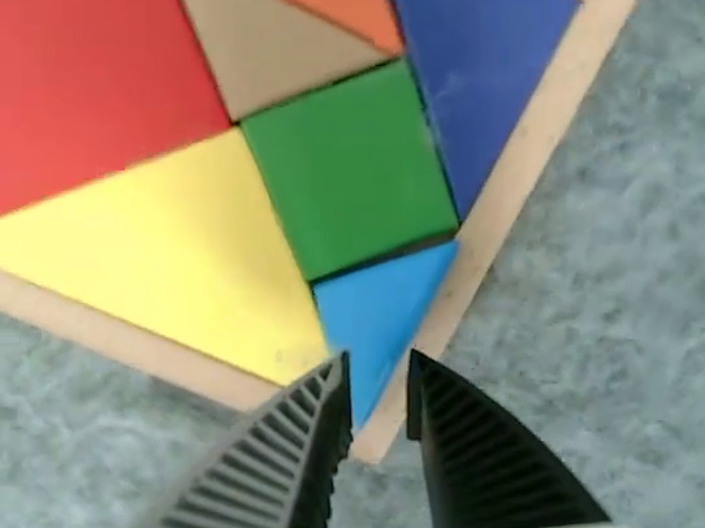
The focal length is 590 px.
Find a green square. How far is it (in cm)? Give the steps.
Pixel: (349, 165)
Edge pixels: (322, 89), (383, 254)
Span in the image = sqrt((383 - 322)^2 + (254 - 89)^2) = 176 px
Actual span: about 3.5 cm
Depth = focal length * actual span / span in the image = 590 * 3.5 / 176 = 11.7 cm
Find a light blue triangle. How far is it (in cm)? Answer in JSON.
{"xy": [380, 310], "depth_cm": 13.0}
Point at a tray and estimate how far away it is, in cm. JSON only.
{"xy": [514, 198], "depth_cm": 12.3}
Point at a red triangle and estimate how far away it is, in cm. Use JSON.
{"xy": [91, 74], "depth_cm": 11.4}
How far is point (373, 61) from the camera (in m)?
0.114
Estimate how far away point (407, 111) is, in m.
0.117
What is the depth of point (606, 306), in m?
0.141
